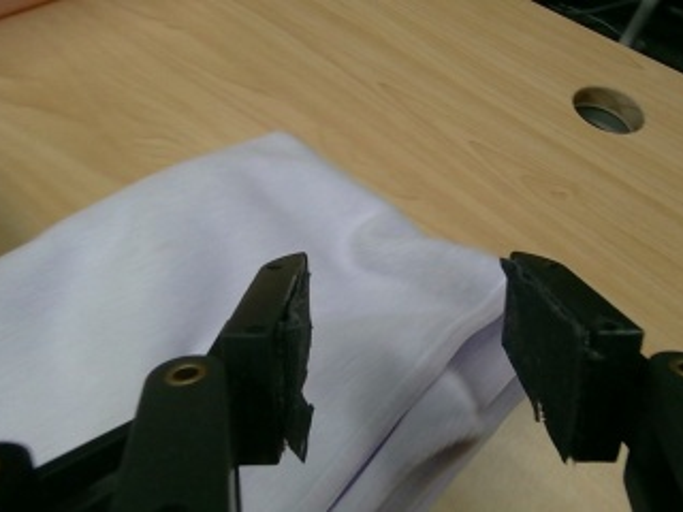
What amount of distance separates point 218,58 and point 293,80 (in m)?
0.05

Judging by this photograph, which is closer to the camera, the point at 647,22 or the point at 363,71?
the point at 363,71

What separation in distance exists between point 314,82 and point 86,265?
180 mm

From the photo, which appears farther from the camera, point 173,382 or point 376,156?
point 376,156

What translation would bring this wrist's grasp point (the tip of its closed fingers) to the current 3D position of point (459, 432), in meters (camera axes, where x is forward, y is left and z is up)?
(0.062, -0.030, -0.061)

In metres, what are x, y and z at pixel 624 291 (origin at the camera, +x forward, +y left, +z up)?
(0.226, -0.144, -0.018)

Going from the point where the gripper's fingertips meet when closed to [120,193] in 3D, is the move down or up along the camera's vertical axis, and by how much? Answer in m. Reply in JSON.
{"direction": "up", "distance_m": 0.037}

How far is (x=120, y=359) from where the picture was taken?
0.20 metres

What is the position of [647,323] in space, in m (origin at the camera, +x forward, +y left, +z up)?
(0.217, -0.150, -0.033)

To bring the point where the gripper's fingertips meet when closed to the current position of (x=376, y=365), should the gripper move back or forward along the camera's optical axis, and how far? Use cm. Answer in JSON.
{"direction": "forward", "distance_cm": 6.6}

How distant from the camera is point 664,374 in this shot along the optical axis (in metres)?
0.06

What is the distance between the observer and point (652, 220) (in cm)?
25.2

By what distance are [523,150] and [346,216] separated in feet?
0.42

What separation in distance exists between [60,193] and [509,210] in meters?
0.24

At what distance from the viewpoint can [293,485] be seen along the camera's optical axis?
0.515ft

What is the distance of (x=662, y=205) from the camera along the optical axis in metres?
0.26

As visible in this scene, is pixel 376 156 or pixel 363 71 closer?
pixel 376 156

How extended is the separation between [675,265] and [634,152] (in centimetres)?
8.5

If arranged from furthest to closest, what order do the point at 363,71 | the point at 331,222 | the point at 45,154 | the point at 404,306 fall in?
1. the point at 363,71
2. the point at 45,154
3. the point at 331,222
4. the point at 404,306

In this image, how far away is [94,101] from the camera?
0.29m

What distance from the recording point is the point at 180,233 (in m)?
0.22

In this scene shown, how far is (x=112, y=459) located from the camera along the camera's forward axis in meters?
0.07

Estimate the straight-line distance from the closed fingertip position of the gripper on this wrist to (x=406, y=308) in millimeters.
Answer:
85

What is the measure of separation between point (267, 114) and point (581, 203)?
0.19 m

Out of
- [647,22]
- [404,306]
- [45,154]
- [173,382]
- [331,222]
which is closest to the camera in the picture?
[173,382]

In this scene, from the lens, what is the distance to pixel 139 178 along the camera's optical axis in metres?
0.26

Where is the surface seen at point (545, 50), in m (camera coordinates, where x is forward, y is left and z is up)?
(0.341, -0.155, 0.156)
